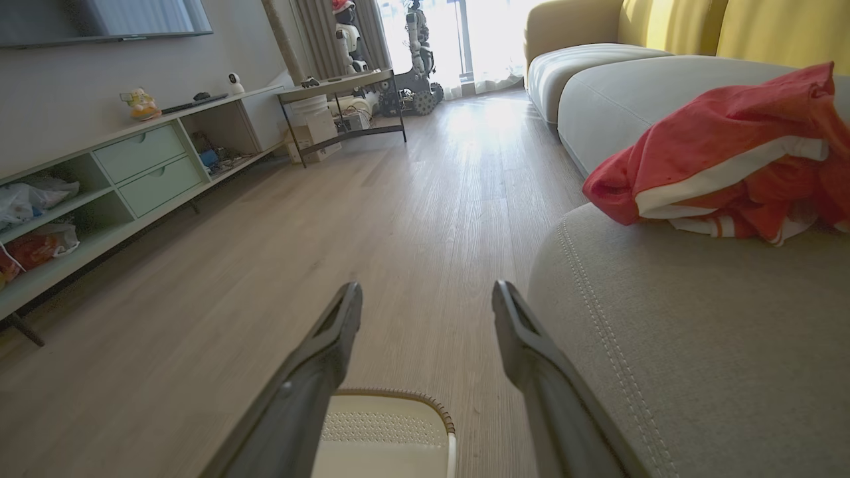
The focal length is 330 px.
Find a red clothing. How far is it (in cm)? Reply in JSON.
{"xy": [733, 170], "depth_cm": 23.2}
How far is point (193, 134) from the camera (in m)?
2.08
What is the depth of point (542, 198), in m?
1.23
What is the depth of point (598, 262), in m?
0.34
